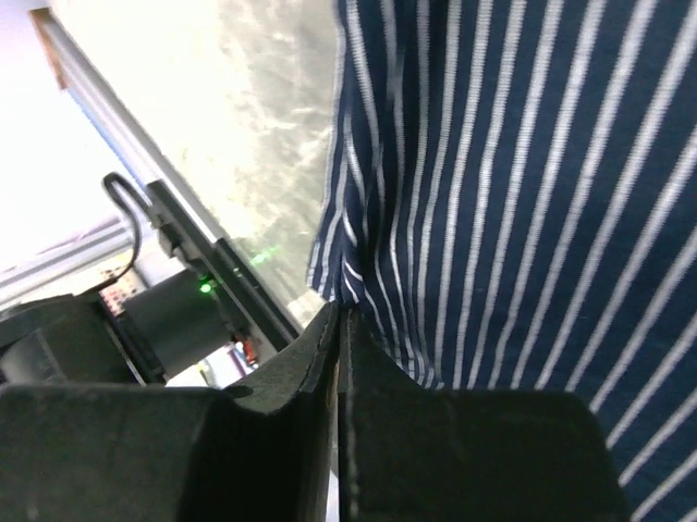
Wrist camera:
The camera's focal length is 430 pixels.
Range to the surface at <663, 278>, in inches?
Roughly 3.1 inches from the viewpoint.
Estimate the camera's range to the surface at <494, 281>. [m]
Roughly 0.110 metres.
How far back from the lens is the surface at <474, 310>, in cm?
Somewhere near 12.1 centimetres.
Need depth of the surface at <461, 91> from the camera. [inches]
Roughly 3.6 inches.
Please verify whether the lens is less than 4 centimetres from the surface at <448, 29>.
Nope
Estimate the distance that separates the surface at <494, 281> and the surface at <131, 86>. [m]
About 0.268 metres apart.
